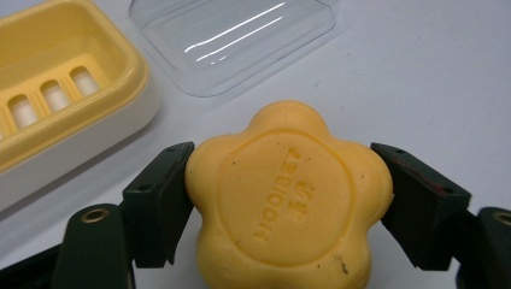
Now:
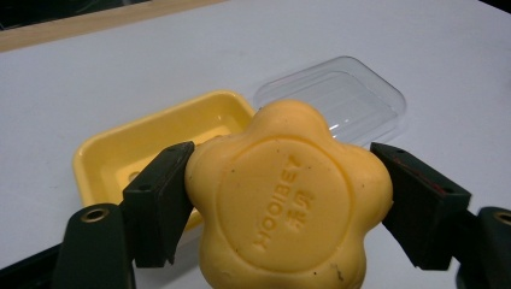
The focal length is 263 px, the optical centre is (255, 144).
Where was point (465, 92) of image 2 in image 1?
out of view
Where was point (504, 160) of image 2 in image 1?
[479, 49]
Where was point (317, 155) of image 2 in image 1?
moved
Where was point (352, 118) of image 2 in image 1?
[274, 25]
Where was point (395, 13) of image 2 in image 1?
out of view
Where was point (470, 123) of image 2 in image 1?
[434, 11]
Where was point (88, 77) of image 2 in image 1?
out of view
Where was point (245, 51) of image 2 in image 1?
out of view
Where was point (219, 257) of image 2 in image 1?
moved
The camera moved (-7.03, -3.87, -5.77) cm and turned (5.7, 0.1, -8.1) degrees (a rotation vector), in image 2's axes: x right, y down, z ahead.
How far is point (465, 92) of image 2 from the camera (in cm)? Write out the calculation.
Same point in image 1: out of view, so can't triangulate
Depth by eye ≈ 28.8 cm
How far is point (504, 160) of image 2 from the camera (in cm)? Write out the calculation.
Same point in image 1: (479, 49)
Lens distortion: small
Without the rotation = (479, 49) rotated by (-5.7, -0.1, 8.1) degrees = (482, 109)
Disparity in y = 109 - 160 = -51 px
Pixels from centre = 109 - 144 = -35 px
Depth = (focal length * move down - pixels from centre * move ahead) / disparity = (263 * (-3.87) - (-35) * (-5.77)) / (-51) = (-1017.81 - 201.95) / (-51) = -1219.76 / (-51) = 23.9 cm
